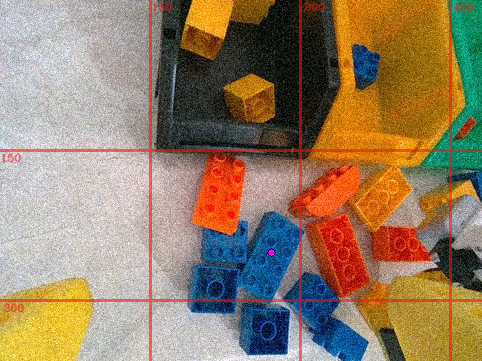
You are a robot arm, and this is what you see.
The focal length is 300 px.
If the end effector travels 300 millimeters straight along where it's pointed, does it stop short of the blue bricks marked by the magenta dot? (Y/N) N
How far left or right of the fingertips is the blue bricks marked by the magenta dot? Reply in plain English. My estimate is 27 millimeters to the right.
